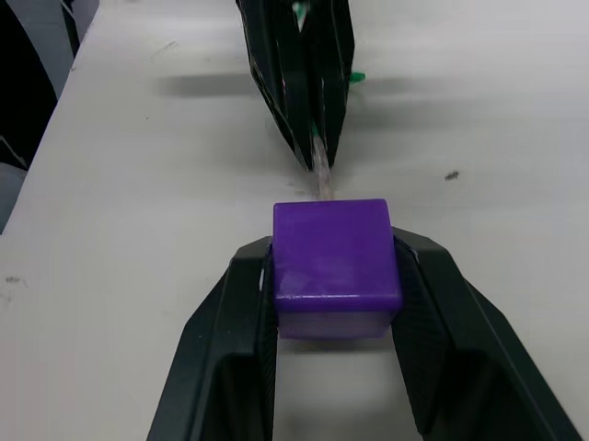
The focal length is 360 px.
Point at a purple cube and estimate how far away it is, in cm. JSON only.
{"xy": [336, 253], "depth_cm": 8.2}
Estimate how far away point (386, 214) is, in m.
0.088
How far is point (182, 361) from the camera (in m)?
0.060
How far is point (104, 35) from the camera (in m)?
0.178
